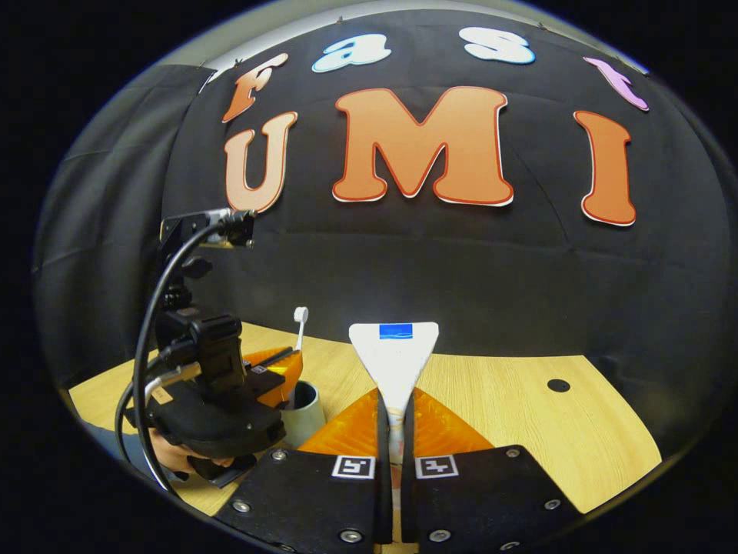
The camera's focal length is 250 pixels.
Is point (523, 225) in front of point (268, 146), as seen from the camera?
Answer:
Yes
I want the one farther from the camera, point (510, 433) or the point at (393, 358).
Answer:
point (510, 433)
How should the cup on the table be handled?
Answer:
Gently, keeping it upright.
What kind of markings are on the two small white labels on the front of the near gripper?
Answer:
They have black-and-white square marker patterns.
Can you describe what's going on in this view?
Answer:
A gripper with orange fingers is holding a white, fan-shaped object with a blue patch over a light wooden table. To the left, a hand holds a second gripper device with cables, near a cup and a white-headed brush. Behind the table hangs a black cloth with large colourful letters on it.
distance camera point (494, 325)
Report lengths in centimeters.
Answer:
44.3
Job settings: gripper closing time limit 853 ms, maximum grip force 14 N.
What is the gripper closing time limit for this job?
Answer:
853 ms
